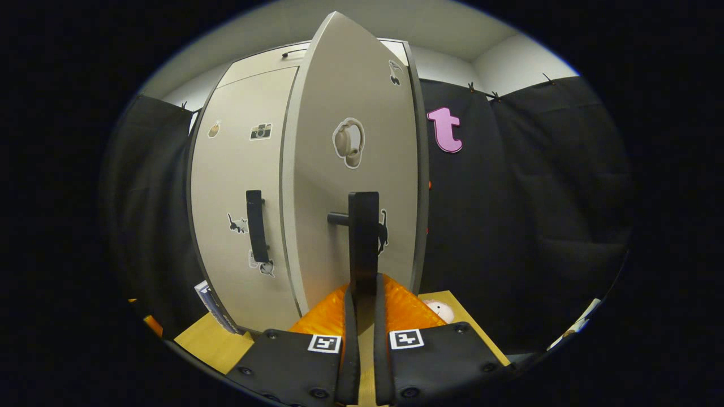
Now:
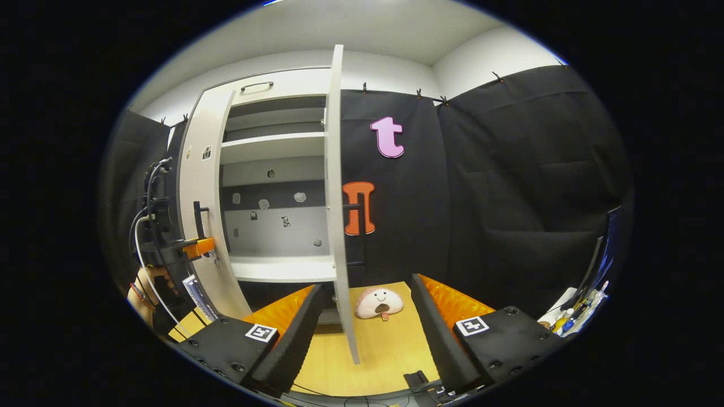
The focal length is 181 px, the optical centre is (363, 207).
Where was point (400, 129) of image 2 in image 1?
[458, 121]
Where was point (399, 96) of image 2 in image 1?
[451, 88]
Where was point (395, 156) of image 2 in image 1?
[453, 151]
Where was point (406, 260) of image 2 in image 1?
[457, 268]
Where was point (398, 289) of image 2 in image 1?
[446, 300]
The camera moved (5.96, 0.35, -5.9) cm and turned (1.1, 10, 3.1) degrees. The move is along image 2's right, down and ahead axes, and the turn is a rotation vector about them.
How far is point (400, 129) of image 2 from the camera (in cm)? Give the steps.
Same point in image 1: (458, 121)
Lens distortion: too large to triangulate
Depth ≈ 49.4 cm
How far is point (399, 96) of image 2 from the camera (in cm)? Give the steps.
Same point in image 1: (451, 88)
Lens distortion: too large to triangulate
Depth ≈ 48.9 cm
